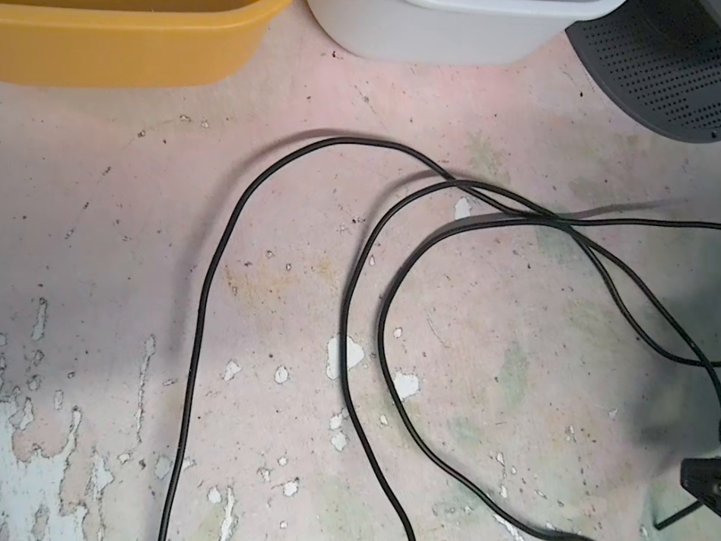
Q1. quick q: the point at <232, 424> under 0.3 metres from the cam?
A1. yes

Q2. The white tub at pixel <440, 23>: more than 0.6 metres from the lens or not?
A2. no

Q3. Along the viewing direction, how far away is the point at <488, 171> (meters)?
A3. 0.297 metres

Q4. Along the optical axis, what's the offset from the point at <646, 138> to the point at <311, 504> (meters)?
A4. -0.118 metres

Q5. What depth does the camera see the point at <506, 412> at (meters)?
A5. 0.277 metres

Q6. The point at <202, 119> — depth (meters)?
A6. 0.238 metres

